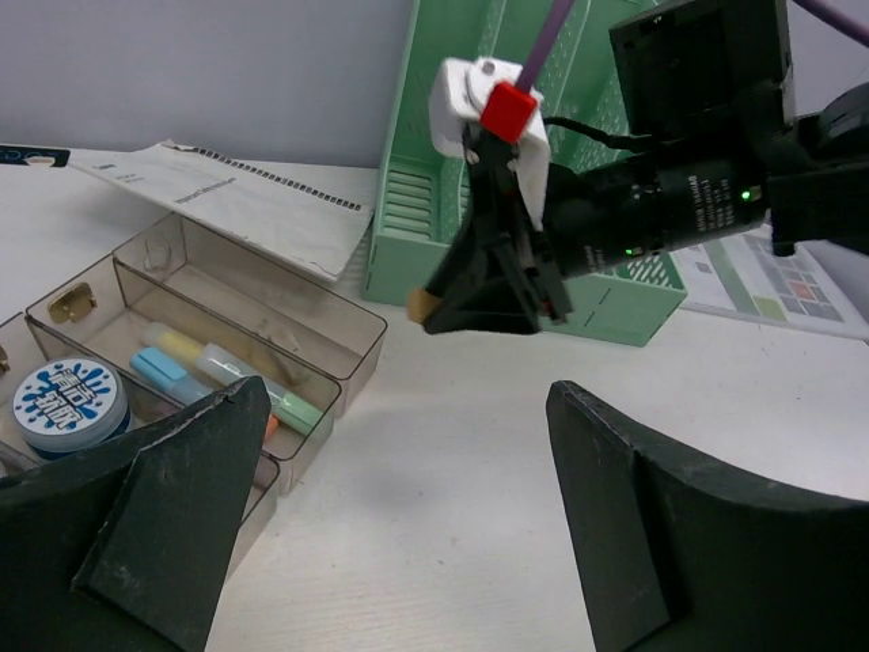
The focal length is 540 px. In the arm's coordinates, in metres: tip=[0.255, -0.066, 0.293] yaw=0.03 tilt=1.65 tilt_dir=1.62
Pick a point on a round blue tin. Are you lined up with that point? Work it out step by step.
Round blue tin: pixel (61, 402)
Going straight down, the gripper lands at: (315, 644)
Gap right in the image ≈ -0.186 m
Gap up in the image ≈ 0.109 m
Image right, in the arm's axes = (cos(yaw), sin(yaw)) = (cos(0.03), sin(0.03)) = (1.000, 0.030)
Image up, in the arm's axes = (-sin(yaw), cos(yaw)) = (-0.030, 1.000)
Move = gap right · image right + gap up · image up = -0.186 · (1.000, 0.030) + 0.109 · (-0.030, 1.000) = (-0.189, 0.103) m
Target = tip + move = (0.255, -0.066) + (-0.189, 0.103) = (0.066, 0.037) m
Length of the move = √((-0.189)² + 0.103²) = 0.215 m
Lined up (within 0.02 m)? 0.215 ≥ 0.02, so no
